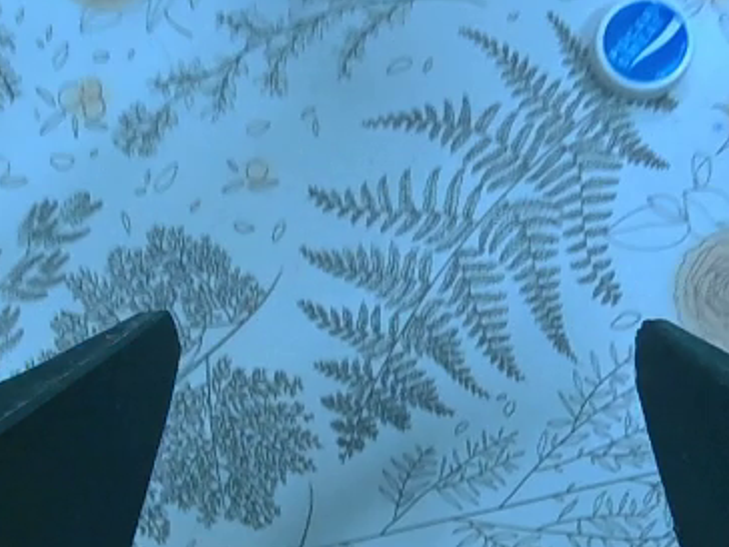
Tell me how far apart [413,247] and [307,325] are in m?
0.044

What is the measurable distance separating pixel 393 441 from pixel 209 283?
81 millimetres

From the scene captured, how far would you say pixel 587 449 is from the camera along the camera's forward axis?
0.813ft

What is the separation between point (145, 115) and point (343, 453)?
13.2 centimetres

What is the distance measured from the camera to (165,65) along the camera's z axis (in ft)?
0.877

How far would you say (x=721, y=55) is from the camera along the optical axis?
0.765 ft

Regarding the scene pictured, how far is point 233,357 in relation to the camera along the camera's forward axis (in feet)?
0.880

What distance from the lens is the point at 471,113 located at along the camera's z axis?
0.249 m

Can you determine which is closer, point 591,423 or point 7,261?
point 591,423

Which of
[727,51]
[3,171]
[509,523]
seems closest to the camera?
[727,51]

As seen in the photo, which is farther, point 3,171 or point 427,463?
point 3,171

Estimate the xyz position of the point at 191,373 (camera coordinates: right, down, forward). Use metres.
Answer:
(-0.058, 0.034, 0.272)

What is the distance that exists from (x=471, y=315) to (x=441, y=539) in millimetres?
74

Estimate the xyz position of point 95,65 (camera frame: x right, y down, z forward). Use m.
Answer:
(-0.092, -0.072, 0.272)

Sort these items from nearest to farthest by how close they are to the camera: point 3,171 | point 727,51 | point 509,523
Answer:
1. point 727,51
2. point 509,523
3. point 3,171

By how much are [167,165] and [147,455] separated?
0.149 meters

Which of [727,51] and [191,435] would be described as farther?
[191,435]

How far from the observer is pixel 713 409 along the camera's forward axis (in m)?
0.110

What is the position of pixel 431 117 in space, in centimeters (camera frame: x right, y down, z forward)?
(2.2, -5.0, 25.1)

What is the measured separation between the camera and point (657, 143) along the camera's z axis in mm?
238

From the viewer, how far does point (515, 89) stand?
0.806 ft

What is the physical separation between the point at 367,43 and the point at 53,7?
0.112 m

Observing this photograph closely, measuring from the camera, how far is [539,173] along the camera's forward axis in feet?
0.806
